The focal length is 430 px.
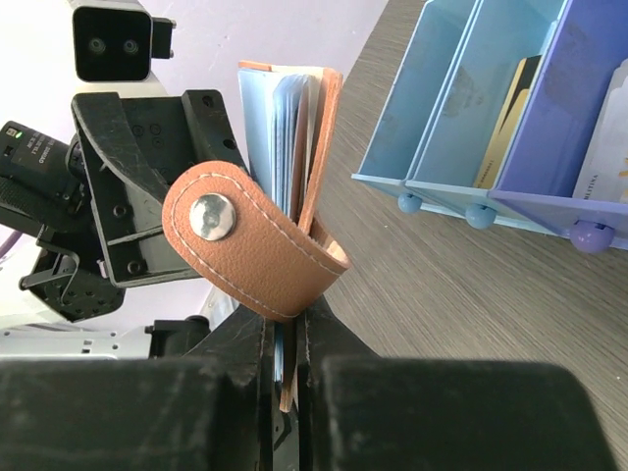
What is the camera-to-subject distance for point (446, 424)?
31 millimetres

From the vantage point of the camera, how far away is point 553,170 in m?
0.257

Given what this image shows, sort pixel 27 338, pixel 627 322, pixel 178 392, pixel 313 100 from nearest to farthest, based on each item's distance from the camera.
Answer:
pixel 178 392
pixel 313 100
pixel 627 322
pixel 27 338

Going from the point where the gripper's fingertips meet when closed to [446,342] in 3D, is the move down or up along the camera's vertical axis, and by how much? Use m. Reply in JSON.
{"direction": "down", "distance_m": 0.065}

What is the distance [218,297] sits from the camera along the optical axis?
77.1 cm

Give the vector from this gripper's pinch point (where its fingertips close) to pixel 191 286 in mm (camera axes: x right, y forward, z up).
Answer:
(-224, 649, -79)

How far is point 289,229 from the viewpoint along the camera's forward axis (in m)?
0.087

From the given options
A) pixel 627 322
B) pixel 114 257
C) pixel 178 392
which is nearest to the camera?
pixel 178 392

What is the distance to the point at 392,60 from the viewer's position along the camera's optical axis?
0.528 meters

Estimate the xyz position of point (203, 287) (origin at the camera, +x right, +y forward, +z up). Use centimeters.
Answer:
(-21.3, 80.8, -9.9)

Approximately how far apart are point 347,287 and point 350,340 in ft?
1.220

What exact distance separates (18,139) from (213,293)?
566mm

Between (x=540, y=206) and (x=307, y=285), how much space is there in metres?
0.173

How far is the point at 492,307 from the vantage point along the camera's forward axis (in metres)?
0.304

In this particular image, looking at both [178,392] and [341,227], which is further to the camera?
[341,227]

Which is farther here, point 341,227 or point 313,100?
point 341,227

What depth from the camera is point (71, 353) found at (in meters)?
0.436

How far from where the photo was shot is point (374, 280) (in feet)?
1.394

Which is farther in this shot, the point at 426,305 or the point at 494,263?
the point at 426,305

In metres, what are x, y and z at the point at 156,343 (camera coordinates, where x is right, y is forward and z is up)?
(-0.176, 0.466, -0.121)

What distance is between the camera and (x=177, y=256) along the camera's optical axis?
191 millimetres

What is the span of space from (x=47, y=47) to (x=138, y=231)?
1.657 feet

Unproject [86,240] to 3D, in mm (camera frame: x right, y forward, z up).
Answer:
(-172, 312, -4)

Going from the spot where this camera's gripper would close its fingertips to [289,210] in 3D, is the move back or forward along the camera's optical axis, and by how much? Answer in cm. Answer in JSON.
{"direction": "back", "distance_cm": 4.6}

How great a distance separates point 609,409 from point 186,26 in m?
0.625

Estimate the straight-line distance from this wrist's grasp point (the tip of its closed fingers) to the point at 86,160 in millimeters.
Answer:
132

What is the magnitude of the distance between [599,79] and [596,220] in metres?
0.106
